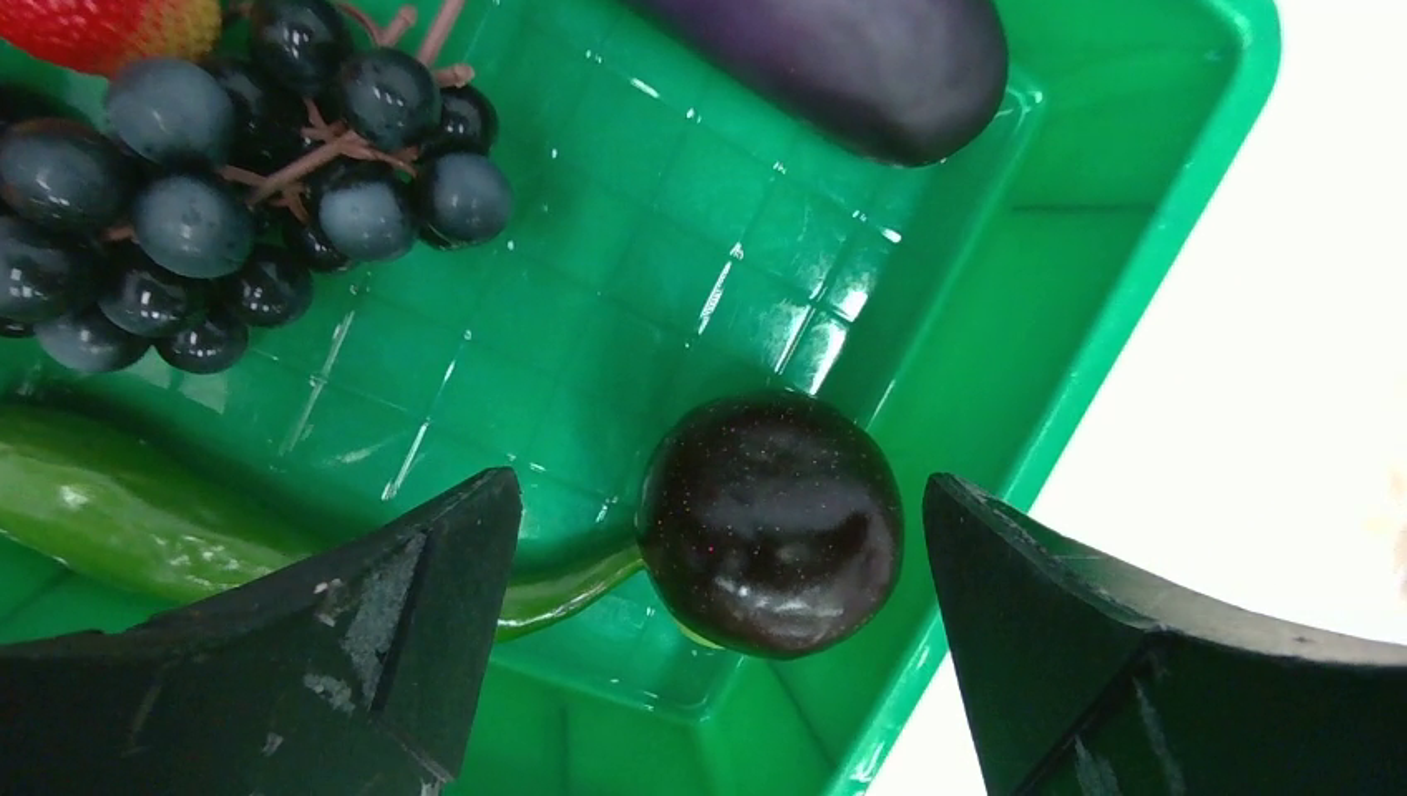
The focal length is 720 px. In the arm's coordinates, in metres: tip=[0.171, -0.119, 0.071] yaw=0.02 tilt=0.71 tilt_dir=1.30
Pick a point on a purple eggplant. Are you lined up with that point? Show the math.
Purple eggplant: pixel (881, 67)
Going straight down, the gripper lands at: (712, 487)
Offset right in the image ≈ 0.040 m
Offset up in the image ≈ 0.088 m
Image right, in the arm's axes = (cos(yaw), sin(yaw)) = (cos(0.02), sin(0.02)) = (1.000, 0.020)
Image up, in the arm's axes = (-sin(yaw), cos(yaw)) = (-0.020, 1.000)
Move = offset right × image right + offset up × image up = 0.040 × (1.000, 0.020) + 0.088 × (-0.020, 1.000) = (0.038, 0.089) m
New position = tip + move = (0.171, -0.119) + (0.038, 0.089) = (0.209, -0.030) m
Distance to move = √(0.038² + 0.089²) = 0.097 m
Lined up (within 0.02 m)? 0.097 ≥ 0.02, so no
